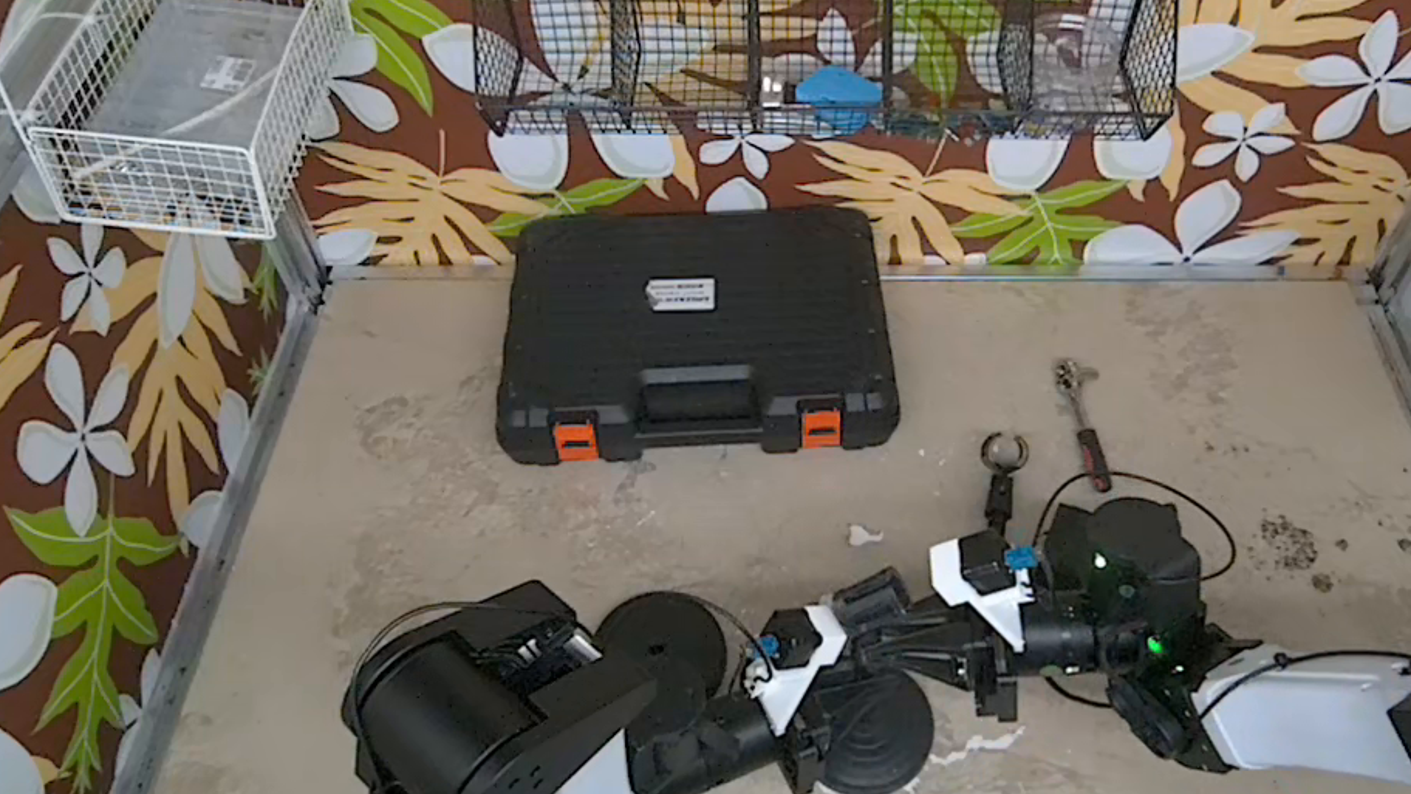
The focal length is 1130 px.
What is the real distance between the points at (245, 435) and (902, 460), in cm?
66.5
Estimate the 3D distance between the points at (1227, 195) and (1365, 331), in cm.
20.9
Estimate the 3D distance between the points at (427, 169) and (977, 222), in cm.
58.2
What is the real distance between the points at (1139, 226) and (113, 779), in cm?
109.9
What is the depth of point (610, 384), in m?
1.039
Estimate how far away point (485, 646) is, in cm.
56.1
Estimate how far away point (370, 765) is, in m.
0.538
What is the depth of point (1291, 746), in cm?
61.9
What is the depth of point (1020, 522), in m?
1.007
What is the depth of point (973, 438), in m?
1.083
